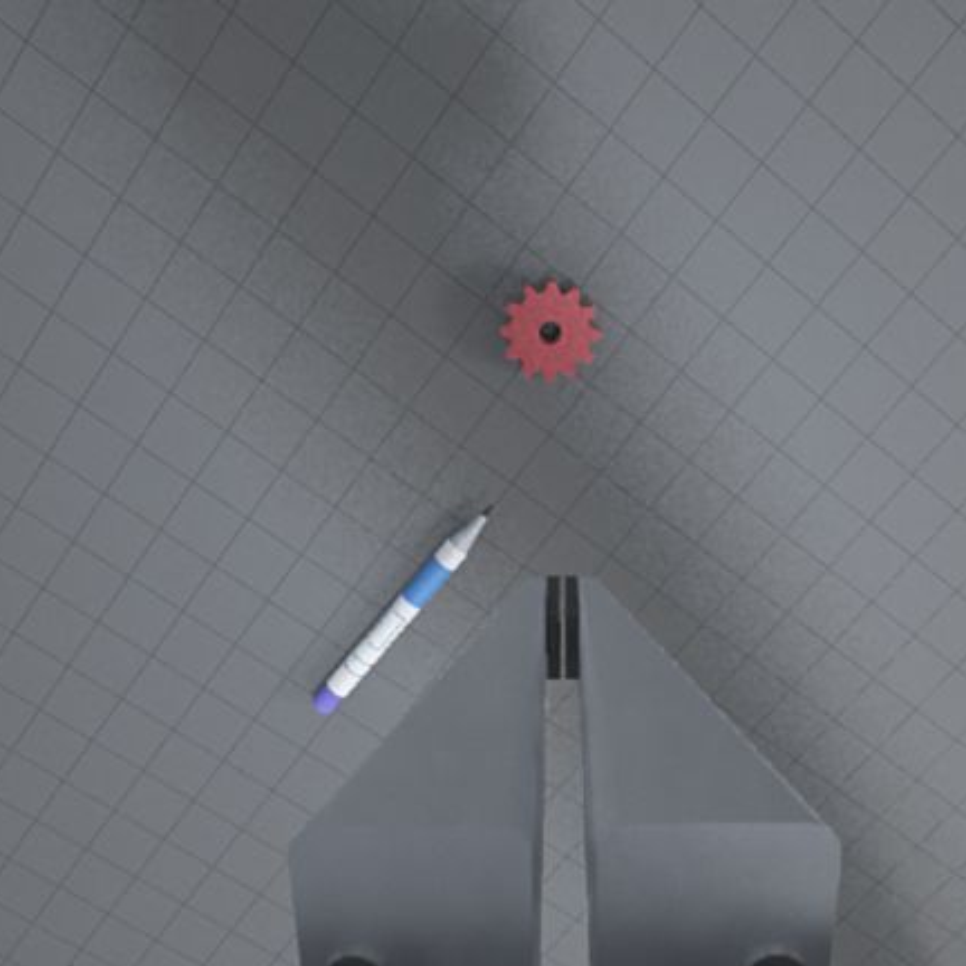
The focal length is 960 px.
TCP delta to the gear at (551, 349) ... Left by 4 millimetres, up by 15 millimetres, forward by 233 millimetres
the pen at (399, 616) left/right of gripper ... Left
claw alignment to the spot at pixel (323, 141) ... Left by 94 millimetres, up by 94 millimetres
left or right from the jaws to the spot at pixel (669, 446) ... Right
